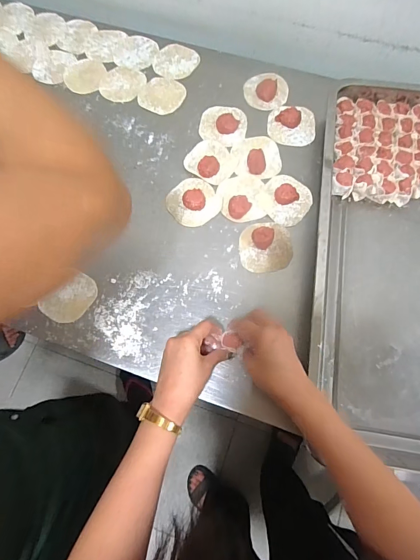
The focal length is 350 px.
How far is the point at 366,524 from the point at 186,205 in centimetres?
45.1

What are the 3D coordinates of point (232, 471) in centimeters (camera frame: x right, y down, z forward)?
(7.6, 63.2, 115.5)

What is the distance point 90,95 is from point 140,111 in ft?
0.335

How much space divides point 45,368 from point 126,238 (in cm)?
88.8

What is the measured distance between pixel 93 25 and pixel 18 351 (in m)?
1.061

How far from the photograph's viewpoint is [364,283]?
20.74 inches

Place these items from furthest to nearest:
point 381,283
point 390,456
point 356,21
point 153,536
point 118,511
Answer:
1. point 153,536
2. point 356,21
3. point 381,283
4. point 390,456
5. point 118,511

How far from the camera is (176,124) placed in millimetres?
618

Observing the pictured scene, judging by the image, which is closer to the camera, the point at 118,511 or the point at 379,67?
the point at 118,511

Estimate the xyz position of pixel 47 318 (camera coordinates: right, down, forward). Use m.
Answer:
(-0.240, 0.057, 0.519)

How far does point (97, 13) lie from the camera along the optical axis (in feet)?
2.223

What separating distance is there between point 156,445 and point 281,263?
1.017 feet

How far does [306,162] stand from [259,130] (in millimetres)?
100

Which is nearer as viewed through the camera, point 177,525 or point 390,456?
point 390,456

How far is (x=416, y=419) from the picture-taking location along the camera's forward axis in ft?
1.529

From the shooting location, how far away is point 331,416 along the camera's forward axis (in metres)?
0.370

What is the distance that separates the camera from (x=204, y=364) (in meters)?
0.441

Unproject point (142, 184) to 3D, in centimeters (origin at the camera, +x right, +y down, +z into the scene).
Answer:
(-11.2, -15.9, 58.4)

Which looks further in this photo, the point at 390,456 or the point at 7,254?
the point at 390,456

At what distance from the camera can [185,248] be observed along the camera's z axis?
1.802ft

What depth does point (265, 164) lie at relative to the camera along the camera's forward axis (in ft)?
1.920

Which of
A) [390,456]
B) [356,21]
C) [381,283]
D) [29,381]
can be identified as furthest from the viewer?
[29,381]

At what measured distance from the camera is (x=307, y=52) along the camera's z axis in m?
0.650
